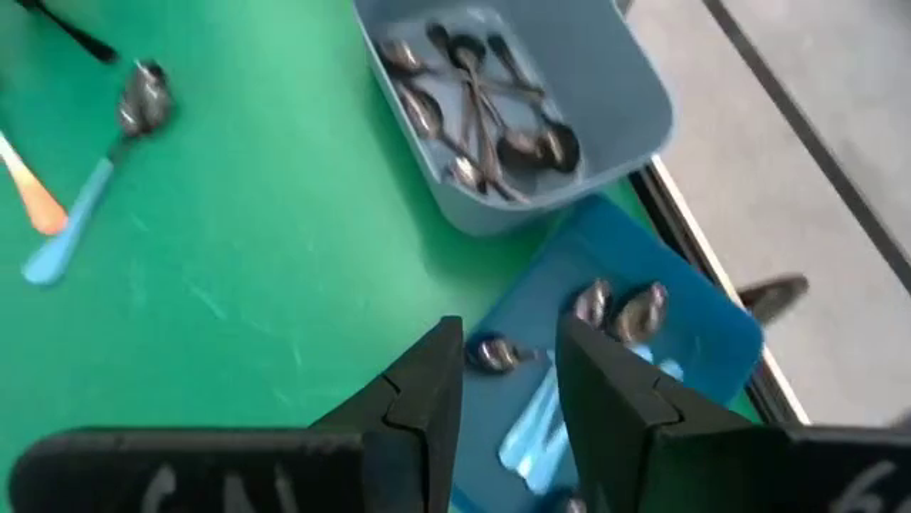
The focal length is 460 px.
> Which side should I shove the light blue handle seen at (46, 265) from, left or right, so it slides out of the frame across the more distant side edge?
left
> Suppose the photo fades out column by column, beginning on the left. Is the light blue handle gone before the middle of the picture?
yes
